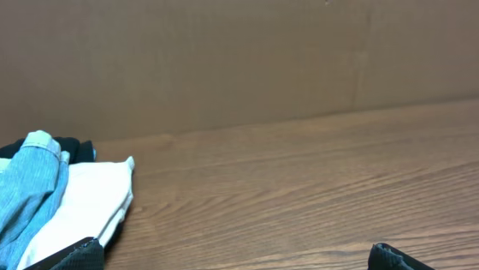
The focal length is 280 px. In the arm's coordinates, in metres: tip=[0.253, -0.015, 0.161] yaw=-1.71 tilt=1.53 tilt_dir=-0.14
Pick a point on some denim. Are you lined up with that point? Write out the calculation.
Denim: pixel (15, 187)
Spot straight below the gripper: below the picture
Offset right in the picture ≈ -0.306 m
Offset up in the picture ≈ 0.236 m
Picture right, in the arm's axes = (cos(yaw), sin(yaw)) = (cos(-1.71), sin(-1.71)) = (-0.139, -0.990)
Picture up, in the arm's axes = (-sin(yaw), cos(yaw)) = (0.990, -0.139)
Move = offset right × picture right + offset up × picture up = -0.306 × (-0.139, -0.990) + 0.236 × (0.990, -0.139) = (0.276, 0.270) m
New position = tip + move = (0.253, -0.015) + (0.276, 0.270) = (0.529, 0.255) m
Length of the move = √(0.276² + 0.270²) = 0.386 m
Lined up (within 0.02 m)? 0.386 ≥ 0.02, so no
